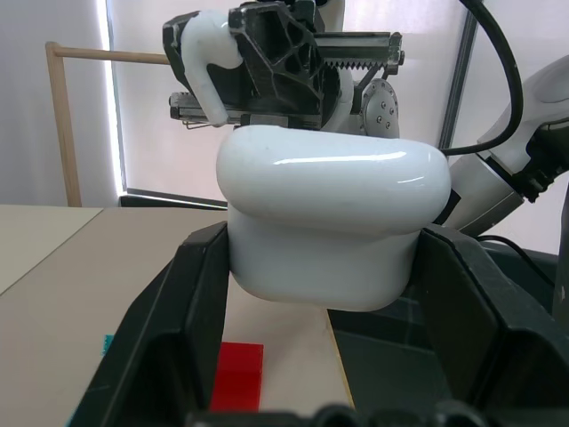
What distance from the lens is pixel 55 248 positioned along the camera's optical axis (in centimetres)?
52.8

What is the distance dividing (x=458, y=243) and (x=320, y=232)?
3.2cm

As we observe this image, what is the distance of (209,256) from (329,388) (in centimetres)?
27.5

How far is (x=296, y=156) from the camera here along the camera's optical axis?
0.077 metres

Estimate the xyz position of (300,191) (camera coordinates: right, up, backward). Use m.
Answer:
(0.004, 0.005, -0.076)

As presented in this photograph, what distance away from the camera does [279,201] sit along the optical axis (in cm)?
7.7

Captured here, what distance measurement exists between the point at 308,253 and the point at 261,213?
0.71 inches

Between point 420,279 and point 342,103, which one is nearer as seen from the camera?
point 420,279

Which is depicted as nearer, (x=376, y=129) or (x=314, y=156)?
(x=314, y=156)

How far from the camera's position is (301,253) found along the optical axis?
90 mm

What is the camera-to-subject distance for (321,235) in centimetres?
8.8

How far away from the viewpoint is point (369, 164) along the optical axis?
0.076m

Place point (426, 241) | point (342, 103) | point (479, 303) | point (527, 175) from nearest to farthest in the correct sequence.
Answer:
point (479, 303) < point (426, 241) < point (342, 103) < point (527, 175)

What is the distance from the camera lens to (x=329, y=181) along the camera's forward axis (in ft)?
0.248

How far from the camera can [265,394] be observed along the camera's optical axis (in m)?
0.297

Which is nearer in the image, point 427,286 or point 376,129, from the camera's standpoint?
point 427,286

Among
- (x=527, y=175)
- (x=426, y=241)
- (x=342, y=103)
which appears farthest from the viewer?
(x=527, y=175)

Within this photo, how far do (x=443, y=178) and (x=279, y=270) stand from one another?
4.6 cm

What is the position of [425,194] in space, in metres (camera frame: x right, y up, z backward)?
(0.030, 0.004, -0.074)

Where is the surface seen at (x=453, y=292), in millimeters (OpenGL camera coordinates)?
(35, -16, -72)

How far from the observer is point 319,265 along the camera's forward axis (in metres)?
0.091

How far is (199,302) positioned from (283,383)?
0.907 feet

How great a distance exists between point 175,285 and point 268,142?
0.119ft
